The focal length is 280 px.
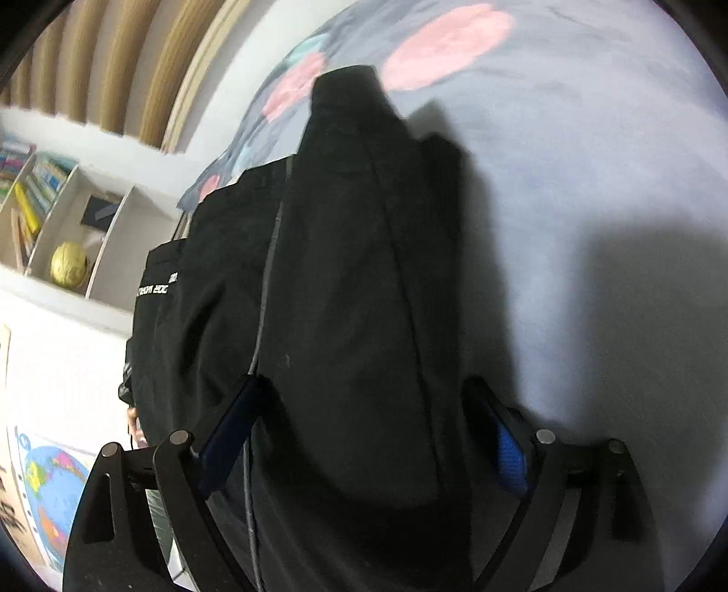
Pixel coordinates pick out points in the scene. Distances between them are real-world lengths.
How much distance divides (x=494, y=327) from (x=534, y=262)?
0.091 ft

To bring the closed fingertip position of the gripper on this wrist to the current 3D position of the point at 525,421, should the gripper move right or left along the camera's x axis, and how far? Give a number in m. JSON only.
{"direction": "right", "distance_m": 0.051}

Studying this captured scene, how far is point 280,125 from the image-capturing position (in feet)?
1.386

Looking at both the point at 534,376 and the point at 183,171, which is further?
the point at 183,171

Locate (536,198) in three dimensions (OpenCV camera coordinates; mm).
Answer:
(67, -40, 88)

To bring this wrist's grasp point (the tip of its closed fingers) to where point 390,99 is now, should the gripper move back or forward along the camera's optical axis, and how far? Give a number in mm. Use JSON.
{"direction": "forward", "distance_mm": 54}

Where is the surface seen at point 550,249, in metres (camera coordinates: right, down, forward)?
(0.066, -0.019, 0.081)

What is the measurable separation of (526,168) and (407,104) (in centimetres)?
11.7

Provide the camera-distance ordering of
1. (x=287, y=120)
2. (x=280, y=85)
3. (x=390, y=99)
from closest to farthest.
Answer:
(x=390, y=99)
(x=287, y=120)
(x=280, y=85)

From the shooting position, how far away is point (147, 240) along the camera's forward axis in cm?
107.2

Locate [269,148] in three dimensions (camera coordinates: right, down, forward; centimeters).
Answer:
(-16.3, -27.1, 42.3)

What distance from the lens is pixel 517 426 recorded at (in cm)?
7.3

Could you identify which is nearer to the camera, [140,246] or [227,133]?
[227,133]

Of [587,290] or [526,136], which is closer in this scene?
[587,290]

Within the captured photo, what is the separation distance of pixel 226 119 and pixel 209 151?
0.565 ft

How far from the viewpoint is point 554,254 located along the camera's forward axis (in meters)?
0.079

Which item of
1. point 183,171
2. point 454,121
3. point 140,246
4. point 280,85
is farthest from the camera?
point 140,246

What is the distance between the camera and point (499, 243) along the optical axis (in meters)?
0.098

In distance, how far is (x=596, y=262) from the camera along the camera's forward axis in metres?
0.067

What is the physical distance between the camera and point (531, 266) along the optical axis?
8.6cm

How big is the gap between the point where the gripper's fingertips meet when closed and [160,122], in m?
0.991

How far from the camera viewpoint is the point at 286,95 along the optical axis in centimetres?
45.3

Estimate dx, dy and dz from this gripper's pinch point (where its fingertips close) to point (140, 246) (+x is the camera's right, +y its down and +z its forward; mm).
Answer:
(-1085, -315, 915)

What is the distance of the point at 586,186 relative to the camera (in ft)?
0.234

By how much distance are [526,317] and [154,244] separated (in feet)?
4.976

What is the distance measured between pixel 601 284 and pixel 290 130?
0.435m

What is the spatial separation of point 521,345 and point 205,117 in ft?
3.203
